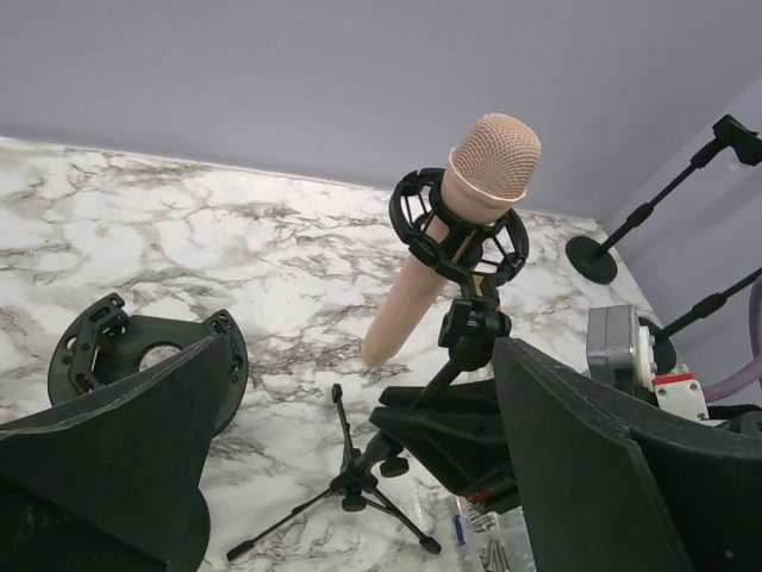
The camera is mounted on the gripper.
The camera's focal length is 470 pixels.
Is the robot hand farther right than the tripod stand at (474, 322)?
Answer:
Nope
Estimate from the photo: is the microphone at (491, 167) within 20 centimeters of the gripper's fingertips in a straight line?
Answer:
Yep
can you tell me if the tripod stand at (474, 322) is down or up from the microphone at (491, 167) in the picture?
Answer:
Down
